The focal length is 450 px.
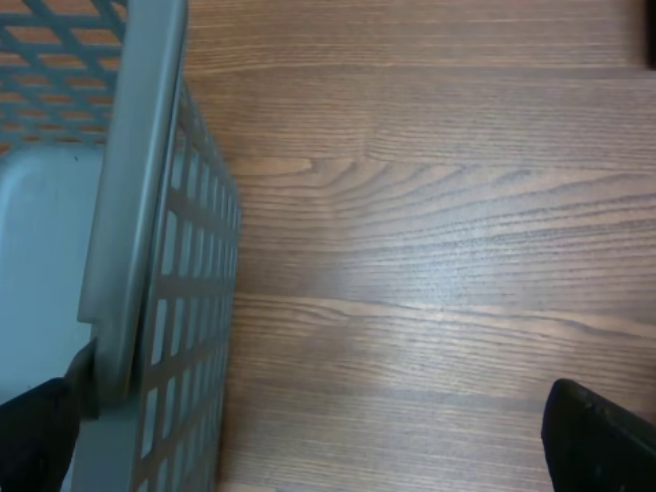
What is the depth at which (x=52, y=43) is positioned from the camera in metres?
0.231

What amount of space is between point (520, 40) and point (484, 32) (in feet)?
0.102

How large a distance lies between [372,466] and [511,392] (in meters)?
0.128

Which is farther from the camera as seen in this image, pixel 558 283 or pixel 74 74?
pixel 558 283

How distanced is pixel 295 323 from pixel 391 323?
80 millimetres

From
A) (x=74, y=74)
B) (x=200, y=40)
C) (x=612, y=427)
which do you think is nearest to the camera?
(x=612, y=427)

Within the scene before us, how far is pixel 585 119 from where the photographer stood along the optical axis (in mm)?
386

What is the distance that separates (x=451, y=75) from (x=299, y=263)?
0.211 meters

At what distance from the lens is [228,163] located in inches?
15.57

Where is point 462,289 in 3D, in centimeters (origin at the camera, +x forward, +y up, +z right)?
(37.5, -3.6, 11.1)

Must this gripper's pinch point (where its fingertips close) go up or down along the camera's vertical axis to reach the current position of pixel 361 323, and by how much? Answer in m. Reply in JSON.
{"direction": "down", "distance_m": 0.031}

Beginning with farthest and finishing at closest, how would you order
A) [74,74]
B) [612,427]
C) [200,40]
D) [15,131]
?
1. [200,40]
2. [15,131]
3. [74,74]
4. [612,427]

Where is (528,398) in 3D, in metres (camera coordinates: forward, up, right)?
(0.364, -0.123, 0.161)

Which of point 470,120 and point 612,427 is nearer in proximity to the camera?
point 612,427

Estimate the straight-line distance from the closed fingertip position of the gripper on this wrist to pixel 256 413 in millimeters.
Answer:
301

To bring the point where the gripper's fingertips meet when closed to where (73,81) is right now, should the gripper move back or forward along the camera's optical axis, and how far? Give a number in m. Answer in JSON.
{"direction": "forward", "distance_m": 0.174}

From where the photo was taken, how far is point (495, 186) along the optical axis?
0.384 metres

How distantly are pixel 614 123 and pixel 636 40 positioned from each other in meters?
0.076

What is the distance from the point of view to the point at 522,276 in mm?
375

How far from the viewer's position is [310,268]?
1.254 ft

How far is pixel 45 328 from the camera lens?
35.9 centimetres

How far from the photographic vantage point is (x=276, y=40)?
0.406m

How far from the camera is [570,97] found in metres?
0.389

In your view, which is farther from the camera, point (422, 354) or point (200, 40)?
point (200, 40)

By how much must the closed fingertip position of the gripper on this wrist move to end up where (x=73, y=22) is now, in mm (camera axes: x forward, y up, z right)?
(116, 144, -119)

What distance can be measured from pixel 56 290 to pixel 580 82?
1.576 ft

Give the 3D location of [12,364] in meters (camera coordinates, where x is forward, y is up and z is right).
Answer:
(0.355, -0.100, -0.265)
